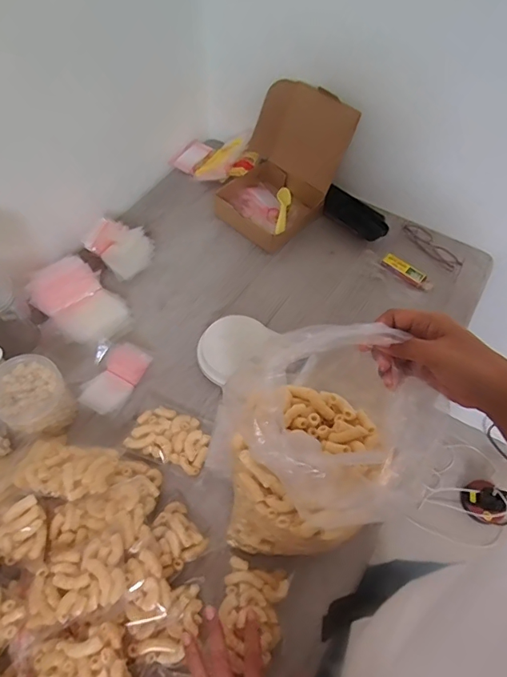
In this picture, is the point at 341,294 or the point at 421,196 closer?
the point at 341,294

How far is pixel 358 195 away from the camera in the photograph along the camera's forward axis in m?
0.984

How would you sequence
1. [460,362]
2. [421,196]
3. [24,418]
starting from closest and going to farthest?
[460,362] < [24,418] < [421,196]

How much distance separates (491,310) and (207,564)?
0.848 metres

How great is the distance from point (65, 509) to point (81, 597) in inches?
4.34

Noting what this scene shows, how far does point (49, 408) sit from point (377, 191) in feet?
2.438

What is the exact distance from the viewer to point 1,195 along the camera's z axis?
0.814 meters

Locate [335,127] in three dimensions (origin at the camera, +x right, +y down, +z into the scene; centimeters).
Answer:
(15.1, -38.8, 84.7)

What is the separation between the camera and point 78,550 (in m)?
0.531

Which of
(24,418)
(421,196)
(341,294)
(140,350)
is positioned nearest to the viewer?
(24,418)

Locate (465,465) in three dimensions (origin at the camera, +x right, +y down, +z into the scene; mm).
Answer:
(645, 385, 1398)

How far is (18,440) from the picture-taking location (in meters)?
0.657

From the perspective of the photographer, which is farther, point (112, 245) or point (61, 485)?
point (112, 245)

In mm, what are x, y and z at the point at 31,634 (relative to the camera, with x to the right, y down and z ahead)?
(-244, 326, 506)

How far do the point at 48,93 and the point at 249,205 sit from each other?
0.405 meters

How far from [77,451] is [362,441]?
1.196 feet

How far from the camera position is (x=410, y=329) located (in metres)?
0.416

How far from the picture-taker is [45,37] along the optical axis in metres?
0.767

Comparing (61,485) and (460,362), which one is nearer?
(460,362)

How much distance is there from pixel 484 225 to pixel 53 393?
33.27 inches

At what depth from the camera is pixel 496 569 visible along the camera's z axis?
27.3cm

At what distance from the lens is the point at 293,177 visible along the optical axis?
0.933 metres

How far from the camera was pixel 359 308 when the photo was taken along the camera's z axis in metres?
0.808
